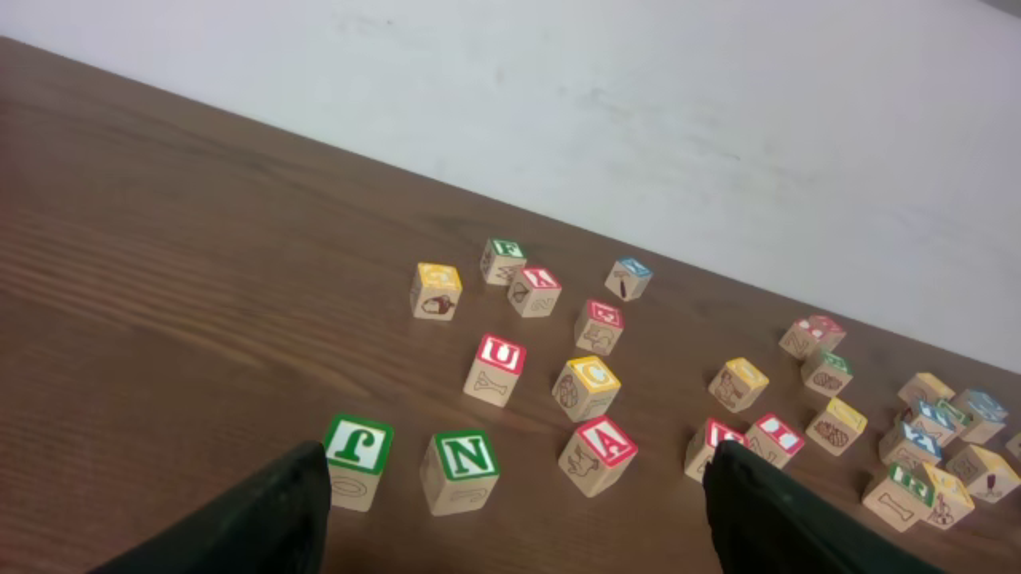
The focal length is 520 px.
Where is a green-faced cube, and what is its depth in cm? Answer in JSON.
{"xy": [359, 437], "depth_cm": 24.6}
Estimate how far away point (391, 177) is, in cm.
56.5
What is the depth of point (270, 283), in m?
0.36
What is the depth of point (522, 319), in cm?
42.6
